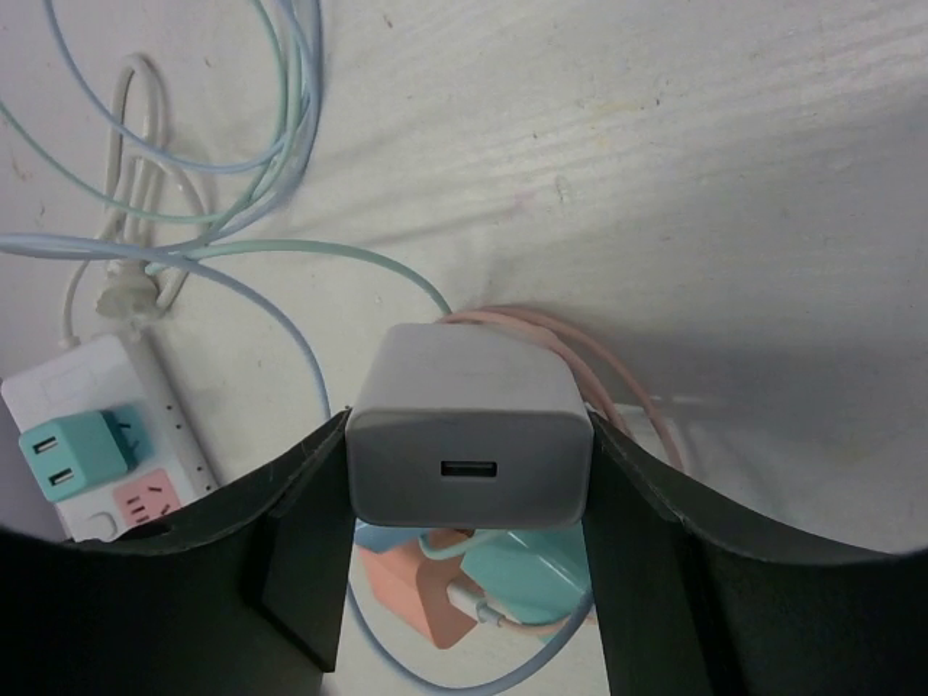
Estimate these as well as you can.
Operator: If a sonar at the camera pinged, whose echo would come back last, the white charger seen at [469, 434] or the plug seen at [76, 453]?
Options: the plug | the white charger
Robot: the plug
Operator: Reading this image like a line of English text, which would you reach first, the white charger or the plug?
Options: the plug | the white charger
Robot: the plug
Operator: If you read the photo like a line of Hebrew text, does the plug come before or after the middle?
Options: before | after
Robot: after
